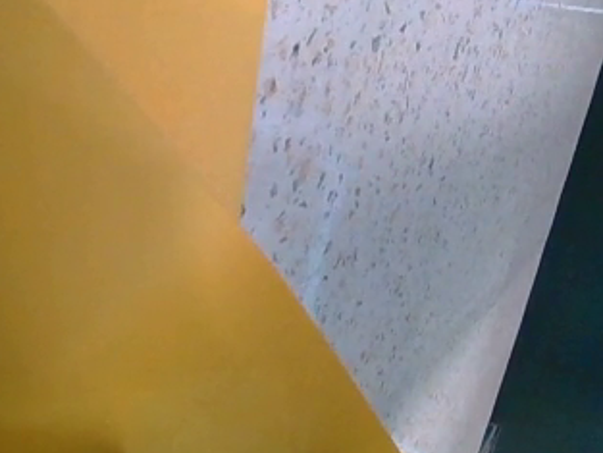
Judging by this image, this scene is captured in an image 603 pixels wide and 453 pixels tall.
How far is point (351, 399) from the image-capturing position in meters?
0.098

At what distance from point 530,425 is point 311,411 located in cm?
63.5

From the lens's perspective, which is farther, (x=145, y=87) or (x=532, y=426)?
(x=532, y=426)

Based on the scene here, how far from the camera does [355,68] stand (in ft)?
0.488

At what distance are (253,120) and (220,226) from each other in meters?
0.039

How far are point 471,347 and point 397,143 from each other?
247 millimetres

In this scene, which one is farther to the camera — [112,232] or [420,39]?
[420,39]

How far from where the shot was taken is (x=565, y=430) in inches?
26.39

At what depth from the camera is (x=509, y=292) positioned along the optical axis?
0.482 meters

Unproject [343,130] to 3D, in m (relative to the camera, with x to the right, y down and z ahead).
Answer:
(0.008, -0.019, 0.152)

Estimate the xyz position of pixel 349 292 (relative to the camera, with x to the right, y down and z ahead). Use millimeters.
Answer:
(11, 16, 188)

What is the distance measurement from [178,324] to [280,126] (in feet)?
0.172

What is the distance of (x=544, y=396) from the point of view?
671mm

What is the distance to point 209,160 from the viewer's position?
0.346 feet

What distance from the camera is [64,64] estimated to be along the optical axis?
6.5 cm

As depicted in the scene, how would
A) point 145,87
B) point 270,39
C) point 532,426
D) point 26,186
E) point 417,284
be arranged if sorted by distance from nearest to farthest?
point 26,186
point 145,87
point 270,39
point 417,284
point 532,426

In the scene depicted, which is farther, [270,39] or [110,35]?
[270,39]

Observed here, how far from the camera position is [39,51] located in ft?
0.207

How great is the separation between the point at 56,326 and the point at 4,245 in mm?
11

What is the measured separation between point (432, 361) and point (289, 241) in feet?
0.620

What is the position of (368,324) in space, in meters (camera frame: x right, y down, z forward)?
(0.018, 0.028, 0.214)

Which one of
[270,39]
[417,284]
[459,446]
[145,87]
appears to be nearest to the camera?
[145,87]

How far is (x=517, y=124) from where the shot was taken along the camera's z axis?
12.94 inches
